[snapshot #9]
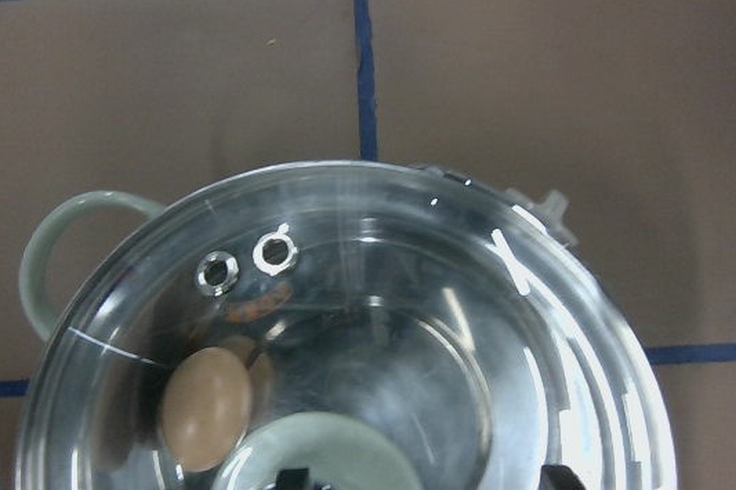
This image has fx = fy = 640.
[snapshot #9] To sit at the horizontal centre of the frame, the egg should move right.
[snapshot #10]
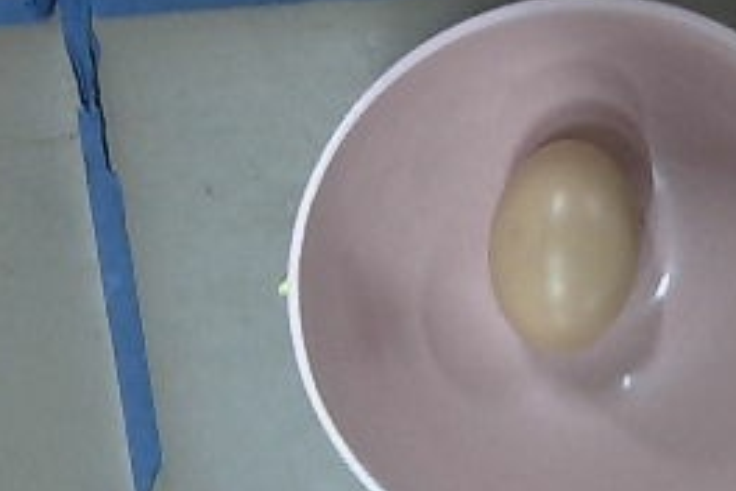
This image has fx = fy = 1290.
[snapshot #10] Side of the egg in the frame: right.
